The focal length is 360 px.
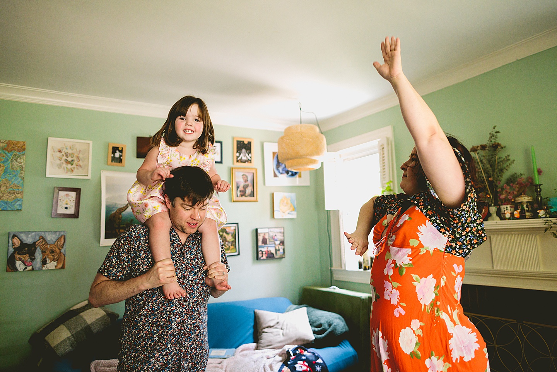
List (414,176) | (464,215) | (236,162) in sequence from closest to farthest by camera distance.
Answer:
(464,215) → (414,176) → (236,162)

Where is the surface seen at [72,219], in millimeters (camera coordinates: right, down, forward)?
(-2031, 326, 3500)

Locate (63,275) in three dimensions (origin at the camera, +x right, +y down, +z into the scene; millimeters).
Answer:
(-2062, 859, 3406)

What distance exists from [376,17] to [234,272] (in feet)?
10.1

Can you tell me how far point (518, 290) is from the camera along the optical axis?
2652 millimetres

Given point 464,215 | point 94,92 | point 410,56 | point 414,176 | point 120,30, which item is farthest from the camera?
point 94,92

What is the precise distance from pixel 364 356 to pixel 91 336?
7.95 ft

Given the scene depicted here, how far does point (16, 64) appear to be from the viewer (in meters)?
2.95

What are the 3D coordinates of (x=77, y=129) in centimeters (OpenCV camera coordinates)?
(-206, -58, 364)

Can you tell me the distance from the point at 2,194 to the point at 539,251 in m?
4.50

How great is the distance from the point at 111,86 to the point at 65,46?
2.47 ft

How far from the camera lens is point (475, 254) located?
295 centimetres

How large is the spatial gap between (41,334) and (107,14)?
2.55 meters

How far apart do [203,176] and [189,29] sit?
58.5 inches

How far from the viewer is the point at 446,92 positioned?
133 inches

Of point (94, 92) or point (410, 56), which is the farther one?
point (94, 92)

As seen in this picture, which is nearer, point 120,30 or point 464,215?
point 464,215

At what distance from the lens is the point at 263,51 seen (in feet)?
9.43

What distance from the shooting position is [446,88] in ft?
11.1

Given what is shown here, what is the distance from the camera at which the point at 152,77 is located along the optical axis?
3.29 m

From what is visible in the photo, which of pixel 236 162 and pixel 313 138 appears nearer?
pixel 313 138

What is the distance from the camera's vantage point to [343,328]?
11.4ft

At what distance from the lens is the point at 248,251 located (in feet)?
14.5
